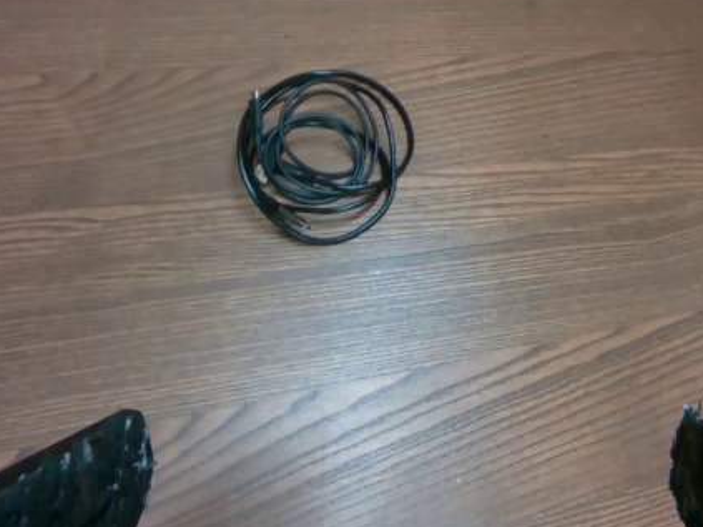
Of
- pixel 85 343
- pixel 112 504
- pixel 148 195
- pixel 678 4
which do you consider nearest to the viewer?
pixel 112 504

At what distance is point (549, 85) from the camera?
507mm

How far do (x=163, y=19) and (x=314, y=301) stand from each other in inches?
11.32

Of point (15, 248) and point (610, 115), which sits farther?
point (610, 115)

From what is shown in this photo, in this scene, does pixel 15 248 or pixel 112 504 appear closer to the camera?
pixel 112 504

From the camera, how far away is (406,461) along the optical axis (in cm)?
37.7

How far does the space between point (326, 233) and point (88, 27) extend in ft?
0.884

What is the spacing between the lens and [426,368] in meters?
0.400

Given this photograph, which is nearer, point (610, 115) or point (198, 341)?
point (198, 341)

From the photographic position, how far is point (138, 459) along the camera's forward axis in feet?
0.322

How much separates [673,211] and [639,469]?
23.7cm

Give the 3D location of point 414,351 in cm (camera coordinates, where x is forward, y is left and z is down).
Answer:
(40.4, -4.8, 6.6)

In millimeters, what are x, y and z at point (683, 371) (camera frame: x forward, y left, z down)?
(417, -275, 90)

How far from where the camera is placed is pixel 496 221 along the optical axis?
1.472ft

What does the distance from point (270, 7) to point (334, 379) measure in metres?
0.344

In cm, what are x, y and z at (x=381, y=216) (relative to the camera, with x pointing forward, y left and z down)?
(43.9, -2.5, -3.8)

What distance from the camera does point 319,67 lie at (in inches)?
19.14

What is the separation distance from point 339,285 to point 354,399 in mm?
86

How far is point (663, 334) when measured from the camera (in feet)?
1.400

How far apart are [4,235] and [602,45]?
22.09 inches

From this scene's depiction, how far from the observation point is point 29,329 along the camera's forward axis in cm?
38.7

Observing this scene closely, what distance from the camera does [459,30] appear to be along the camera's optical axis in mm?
519

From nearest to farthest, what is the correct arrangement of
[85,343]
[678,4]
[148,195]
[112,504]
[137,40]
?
[112,504]
[85,343]
[148,195]
[137,40]
[678,4]
